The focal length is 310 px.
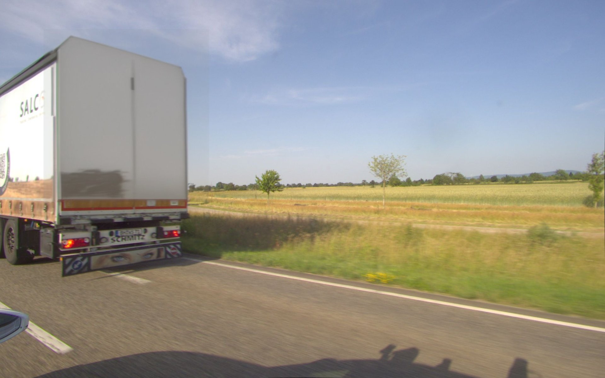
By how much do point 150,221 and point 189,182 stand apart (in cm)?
121

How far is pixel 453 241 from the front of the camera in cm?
806

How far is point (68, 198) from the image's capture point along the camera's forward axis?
5277 millimetres

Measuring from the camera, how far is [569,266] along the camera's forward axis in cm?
696

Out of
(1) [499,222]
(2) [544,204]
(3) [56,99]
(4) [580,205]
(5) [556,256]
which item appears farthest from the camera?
(2) [544,204]

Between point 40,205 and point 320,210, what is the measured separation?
2346cm

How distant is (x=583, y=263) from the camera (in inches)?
249

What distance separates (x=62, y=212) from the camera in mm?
5182

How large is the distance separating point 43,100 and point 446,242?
9570 millimetres

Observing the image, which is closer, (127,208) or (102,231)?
(127,208)

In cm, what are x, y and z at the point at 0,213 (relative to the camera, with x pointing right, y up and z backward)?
(-697, -41, -713)

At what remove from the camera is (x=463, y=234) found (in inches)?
393

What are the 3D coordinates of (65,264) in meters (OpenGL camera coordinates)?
(-5.33, -1.50, -6.93)

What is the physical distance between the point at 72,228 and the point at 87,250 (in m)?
0.46

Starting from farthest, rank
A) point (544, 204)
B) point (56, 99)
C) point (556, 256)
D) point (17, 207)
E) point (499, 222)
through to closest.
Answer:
point (544, 204)
point (499, 222)
point (556, 256)
point (17, 207)
point (56, 99)

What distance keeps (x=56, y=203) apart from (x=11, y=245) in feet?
9.60

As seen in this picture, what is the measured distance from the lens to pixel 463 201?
37446mm

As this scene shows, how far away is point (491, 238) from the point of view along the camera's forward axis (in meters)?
9.42

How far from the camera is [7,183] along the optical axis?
22.6 ft

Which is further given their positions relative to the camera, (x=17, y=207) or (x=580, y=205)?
(x=580, y=205)

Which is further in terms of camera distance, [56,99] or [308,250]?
[308,250]

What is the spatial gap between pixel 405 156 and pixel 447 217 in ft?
17.6

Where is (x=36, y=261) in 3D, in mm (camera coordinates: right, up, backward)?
(-6134, -1486, -7116)
